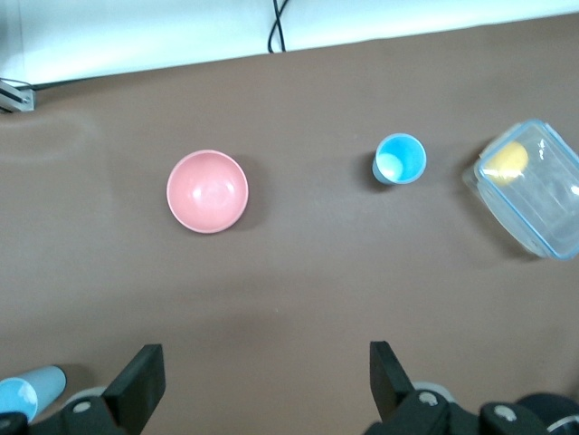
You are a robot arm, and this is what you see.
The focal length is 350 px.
Does the pink bowl located at x=208, y=189 have a width larger than 0.29 metres?
1. No
2. Yes
1. No

Getting the cup to the pink bowl located at x=208, y=189 means moving it which way on screen, right or left?
1. right
2. left
2. left

